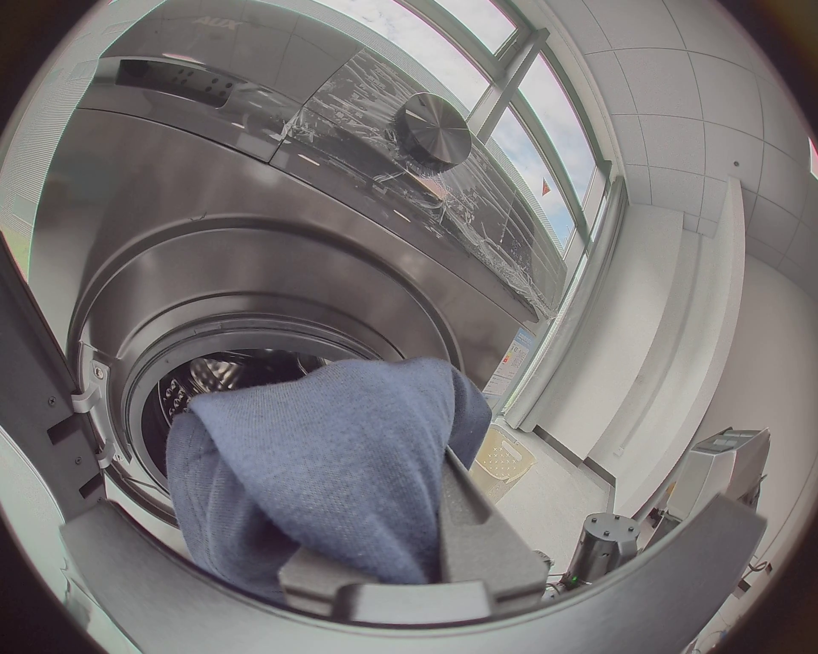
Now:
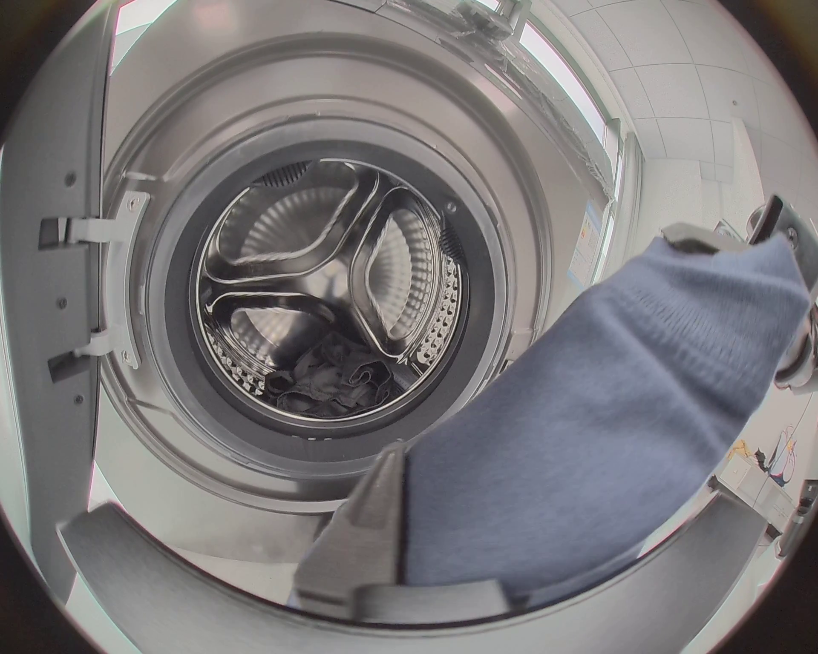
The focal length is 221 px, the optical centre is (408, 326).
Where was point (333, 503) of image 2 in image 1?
hidden
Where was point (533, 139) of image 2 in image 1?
[458, 296]
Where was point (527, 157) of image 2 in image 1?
[446, 317]
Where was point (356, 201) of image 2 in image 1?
hidden
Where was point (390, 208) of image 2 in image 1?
hidden
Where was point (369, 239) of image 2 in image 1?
hidden
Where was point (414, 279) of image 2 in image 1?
hidden
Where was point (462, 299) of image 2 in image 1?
hidden
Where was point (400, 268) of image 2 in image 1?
hidden
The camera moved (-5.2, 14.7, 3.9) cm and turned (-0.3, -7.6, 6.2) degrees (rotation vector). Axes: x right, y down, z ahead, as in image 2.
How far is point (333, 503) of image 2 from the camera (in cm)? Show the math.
Match in image 1: hidden, so can't triangulate
Depth: about 22.1 cm
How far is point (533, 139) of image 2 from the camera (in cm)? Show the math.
Match in image 1: (458, 296)
Lens distortion: too large to triangulate
Depth: about 15.7 cm
